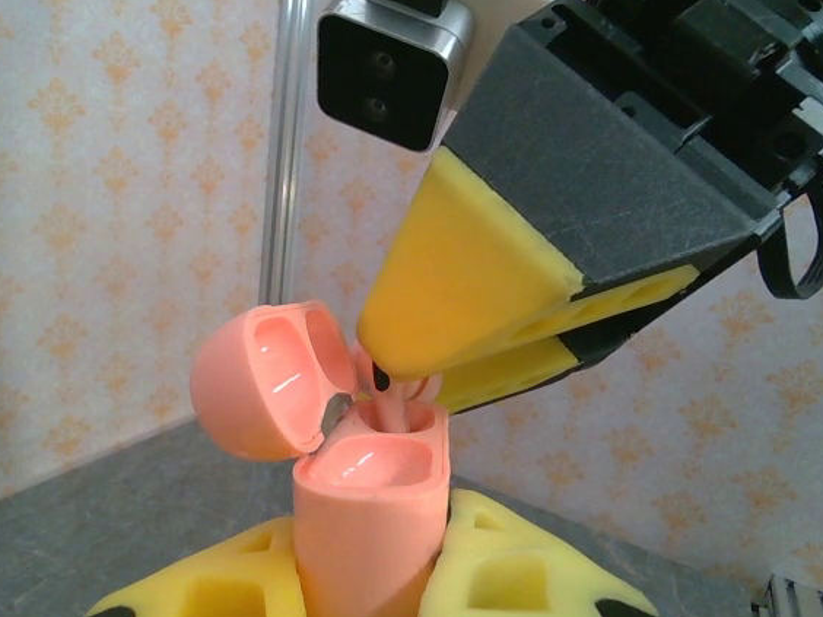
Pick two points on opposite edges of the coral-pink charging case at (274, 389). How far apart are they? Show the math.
Actual span ≈ 2.0 cm
Edges: (250, 311), (295, 457)
Span in pixels = √((295 - 250)² + (457 - 311)²) = 153 px
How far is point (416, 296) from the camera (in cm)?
10.4
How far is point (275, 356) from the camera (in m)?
0.084
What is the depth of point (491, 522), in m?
0.081
